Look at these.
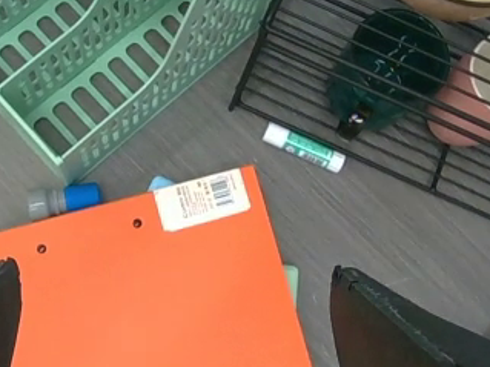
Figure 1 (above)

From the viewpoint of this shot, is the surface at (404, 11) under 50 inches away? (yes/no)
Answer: yes
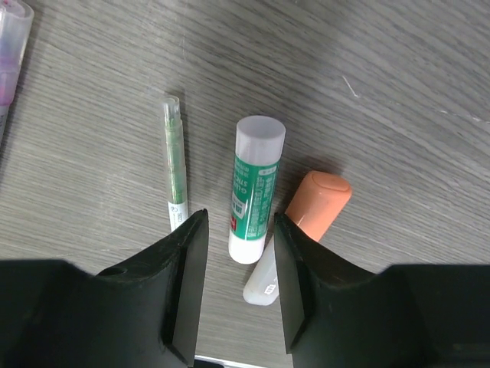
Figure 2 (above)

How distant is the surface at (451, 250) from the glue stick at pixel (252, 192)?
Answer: 5.8 inches
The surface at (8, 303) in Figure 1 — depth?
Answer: 5.2 inches
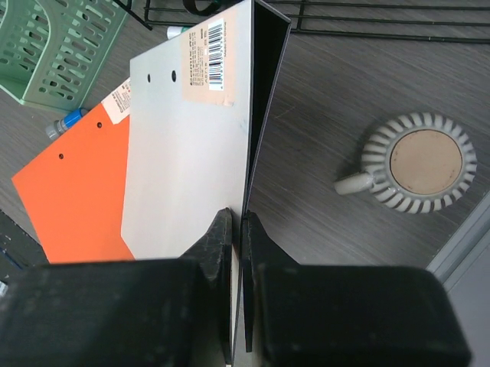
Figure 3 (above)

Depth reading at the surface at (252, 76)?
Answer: 4.9 inches
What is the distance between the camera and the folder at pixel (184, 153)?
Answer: 7.6 inches
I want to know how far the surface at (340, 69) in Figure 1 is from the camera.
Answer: 21.8 inches
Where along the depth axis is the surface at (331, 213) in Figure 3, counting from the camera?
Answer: 14.5 inches
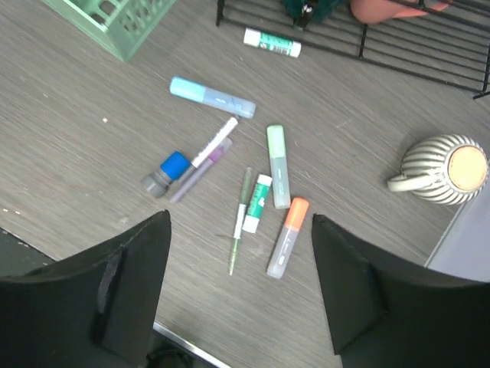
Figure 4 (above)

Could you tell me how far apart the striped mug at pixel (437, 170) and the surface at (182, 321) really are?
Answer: 15.9 inches
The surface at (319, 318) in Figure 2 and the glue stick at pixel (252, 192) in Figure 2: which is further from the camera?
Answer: the glue stick at pixel (252, 192) in Figure 2
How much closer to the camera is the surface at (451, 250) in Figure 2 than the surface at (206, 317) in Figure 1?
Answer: 13.0 inches
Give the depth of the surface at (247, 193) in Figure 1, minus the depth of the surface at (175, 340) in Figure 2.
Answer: 18.3 inches
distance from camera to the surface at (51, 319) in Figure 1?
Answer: 19.8 inches
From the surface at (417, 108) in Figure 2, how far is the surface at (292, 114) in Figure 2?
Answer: 2.1 inches
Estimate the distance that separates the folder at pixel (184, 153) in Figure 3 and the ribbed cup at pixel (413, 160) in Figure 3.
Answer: 8.2 inches
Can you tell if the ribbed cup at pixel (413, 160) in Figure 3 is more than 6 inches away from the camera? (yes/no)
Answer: yes
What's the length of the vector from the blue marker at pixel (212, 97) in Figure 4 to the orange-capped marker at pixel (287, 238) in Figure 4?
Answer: 8.7 inches
